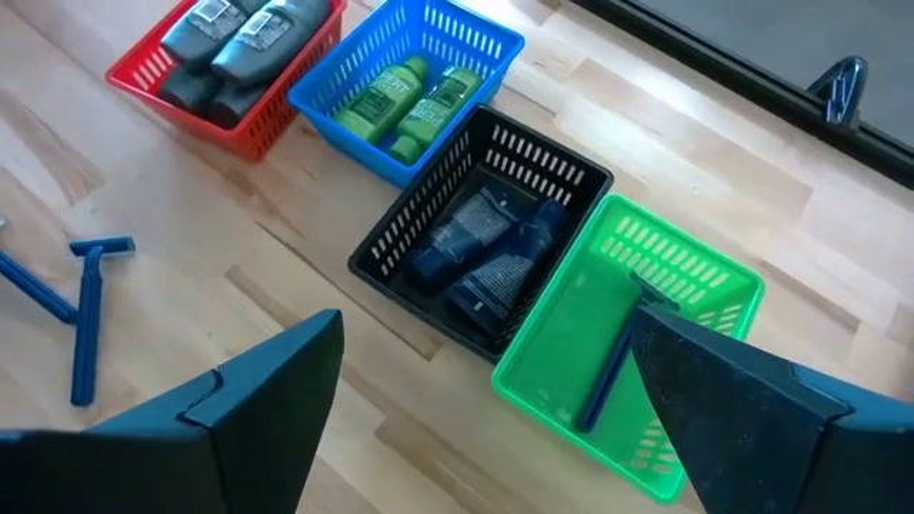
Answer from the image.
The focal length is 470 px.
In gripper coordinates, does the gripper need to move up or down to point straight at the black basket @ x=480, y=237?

down

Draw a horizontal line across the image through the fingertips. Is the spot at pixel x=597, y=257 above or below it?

above

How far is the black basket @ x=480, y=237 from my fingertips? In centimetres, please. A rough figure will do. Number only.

23

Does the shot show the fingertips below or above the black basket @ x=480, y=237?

below

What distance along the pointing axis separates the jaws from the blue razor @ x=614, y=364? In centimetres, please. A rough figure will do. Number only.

17

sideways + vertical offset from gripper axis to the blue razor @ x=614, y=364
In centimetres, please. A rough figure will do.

right 10, down 12

